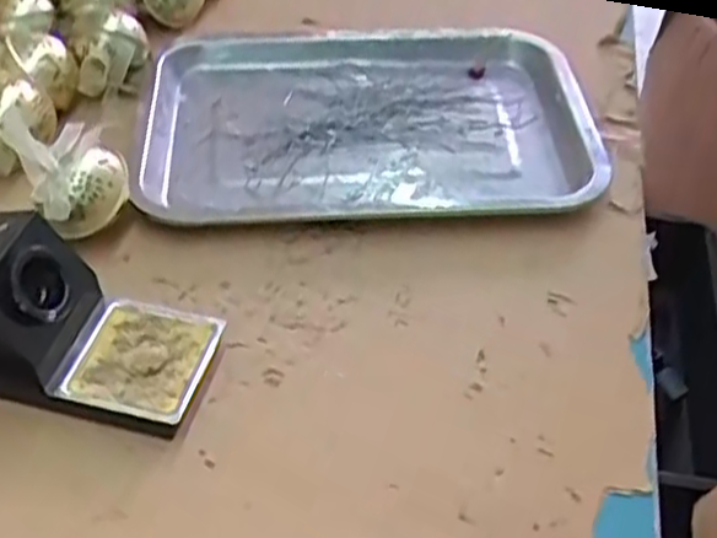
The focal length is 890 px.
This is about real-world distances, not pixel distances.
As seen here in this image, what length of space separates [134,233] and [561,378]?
0.873 ft

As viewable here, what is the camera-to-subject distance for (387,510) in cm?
42.0

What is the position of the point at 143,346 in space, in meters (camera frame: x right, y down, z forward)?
(-0.114, 0.041, 0.467)

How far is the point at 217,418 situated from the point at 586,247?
244 mm

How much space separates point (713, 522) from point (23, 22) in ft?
2.721

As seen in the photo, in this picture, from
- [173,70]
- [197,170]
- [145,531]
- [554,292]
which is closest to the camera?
[145,531]

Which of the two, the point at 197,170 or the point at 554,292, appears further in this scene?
the point at 197,170

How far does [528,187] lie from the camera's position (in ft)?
1.876

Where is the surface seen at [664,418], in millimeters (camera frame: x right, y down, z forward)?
(449, 219, 1311)

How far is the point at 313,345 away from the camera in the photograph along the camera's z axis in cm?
49.0

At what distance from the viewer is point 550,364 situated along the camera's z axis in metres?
0.489

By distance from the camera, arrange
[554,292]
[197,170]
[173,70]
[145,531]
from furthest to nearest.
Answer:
[173,70] > [197,170] > [554,292] > [145,531]

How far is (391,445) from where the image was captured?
443mm

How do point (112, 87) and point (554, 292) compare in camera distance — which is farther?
point (112, 87)

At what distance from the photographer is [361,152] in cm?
60.3

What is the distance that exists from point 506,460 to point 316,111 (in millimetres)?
289

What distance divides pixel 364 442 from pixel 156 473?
0.103 meters

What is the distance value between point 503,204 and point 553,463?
18.7cm

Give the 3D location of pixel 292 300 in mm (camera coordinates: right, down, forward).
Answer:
(-38, 18, 515)

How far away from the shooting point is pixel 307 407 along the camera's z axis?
45.7 centimetres

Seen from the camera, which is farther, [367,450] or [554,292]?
[554,292]

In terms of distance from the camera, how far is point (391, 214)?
539 mm

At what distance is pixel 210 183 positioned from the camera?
0.581 meters
